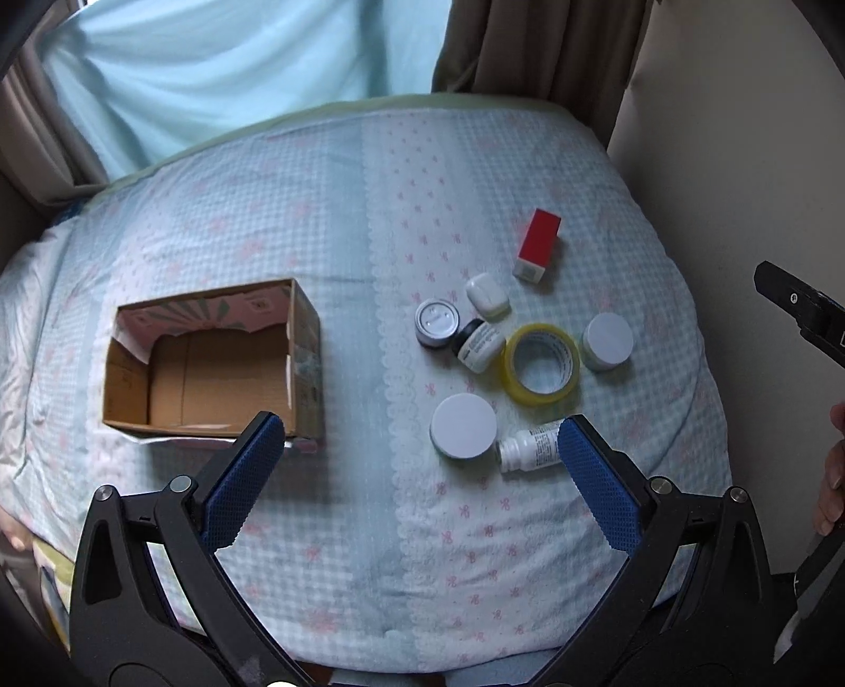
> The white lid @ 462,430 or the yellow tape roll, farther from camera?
the yellow tape roll
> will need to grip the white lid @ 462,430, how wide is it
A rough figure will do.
7 centimetres
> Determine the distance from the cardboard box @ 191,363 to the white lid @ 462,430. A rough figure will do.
39 centimetres
